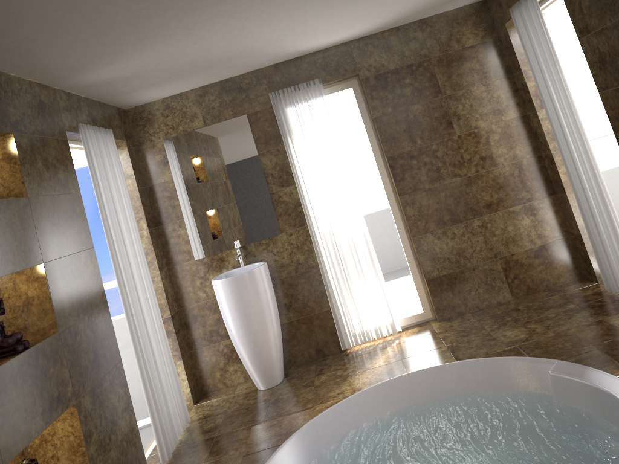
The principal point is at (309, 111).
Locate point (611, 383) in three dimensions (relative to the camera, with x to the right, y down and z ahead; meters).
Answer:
(1.32, 1.19, 2.29)

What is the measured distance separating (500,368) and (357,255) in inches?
66.0

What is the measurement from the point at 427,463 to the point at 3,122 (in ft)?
8.73

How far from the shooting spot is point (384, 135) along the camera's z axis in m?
4.52

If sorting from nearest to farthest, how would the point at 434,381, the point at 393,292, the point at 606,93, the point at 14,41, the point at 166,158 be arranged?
1. the point at 14,41
2. the point at 434,381
3. the point at 606,93
4. the point at 166,158
5. the point at 393,292

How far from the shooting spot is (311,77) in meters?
4.60

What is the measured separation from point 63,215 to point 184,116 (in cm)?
167

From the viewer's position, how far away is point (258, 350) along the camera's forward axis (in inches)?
156

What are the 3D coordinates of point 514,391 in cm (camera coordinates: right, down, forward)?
(107, 146, 272)

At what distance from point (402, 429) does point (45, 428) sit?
1.71 m

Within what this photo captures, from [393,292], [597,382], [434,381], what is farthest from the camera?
[393,292]

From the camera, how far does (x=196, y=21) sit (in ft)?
9.93

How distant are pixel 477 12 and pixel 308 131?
182cm

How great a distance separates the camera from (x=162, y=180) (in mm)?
4551

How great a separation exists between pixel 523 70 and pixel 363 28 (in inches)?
53.9

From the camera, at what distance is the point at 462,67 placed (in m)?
4.56

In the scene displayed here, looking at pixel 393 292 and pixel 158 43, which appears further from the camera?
pixel 393 292

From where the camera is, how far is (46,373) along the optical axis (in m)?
2.49

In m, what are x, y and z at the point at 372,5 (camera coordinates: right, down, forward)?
(0.45, -0.77, 3.76)

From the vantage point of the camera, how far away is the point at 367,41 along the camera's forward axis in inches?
182

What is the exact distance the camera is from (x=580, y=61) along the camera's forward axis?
415cm

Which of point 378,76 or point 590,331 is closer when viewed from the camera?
point 590,331

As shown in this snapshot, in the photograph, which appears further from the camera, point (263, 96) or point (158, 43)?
point (263, 96)
